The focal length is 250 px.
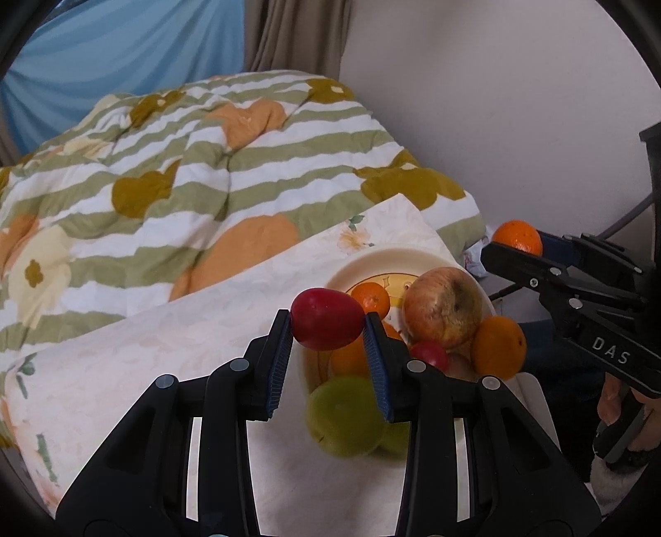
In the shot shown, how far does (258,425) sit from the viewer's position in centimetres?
16.5

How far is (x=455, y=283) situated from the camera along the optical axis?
18.1 cm

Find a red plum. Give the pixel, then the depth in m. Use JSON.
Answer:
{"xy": [326, 324], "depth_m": 0.103}

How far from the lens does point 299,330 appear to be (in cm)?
10.4

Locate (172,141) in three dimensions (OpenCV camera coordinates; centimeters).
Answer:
(-41.9, -29.8, 54.1)

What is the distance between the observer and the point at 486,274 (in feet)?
2.182

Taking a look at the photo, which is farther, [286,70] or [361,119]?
[286,70]

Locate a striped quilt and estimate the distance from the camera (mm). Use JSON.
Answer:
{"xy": [206, 165], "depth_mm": 475}

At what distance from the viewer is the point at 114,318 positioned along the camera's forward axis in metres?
0.304

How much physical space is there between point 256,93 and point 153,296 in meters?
0.737

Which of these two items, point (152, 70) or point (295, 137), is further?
point (152, 70)

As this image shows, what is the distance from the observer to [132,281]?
328 millimetres

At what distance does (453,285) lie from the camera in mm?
180

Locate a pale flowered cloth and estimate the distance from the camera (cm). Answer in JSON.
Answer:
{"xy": [165, 351], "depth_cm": 17.8}

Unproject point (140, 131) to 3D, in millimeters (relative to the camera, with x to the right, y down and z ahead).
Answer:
(-609, -393, 583)

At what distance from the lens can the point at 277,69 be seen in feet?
3.157

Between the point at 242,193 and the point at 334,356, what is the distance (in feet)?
1.461

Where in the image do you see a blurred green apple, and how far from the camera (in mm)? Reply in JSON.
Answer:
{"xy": [345, 417], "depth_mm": 114}

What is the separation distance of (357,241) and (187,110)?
0.728 m

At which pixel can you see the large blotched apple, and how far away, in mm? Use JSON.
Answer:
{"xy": [444, 305], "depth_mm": 174}

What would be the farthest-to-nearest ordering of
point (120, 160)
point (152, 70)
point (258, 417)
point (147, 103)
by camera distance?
1. point (152, 70)
2. point (147, 103)
3. point (120, 160)
4. point (258, 417)

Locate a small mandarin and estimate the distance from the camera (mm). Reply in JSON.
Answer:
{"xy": [372, 298], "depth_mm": 201}
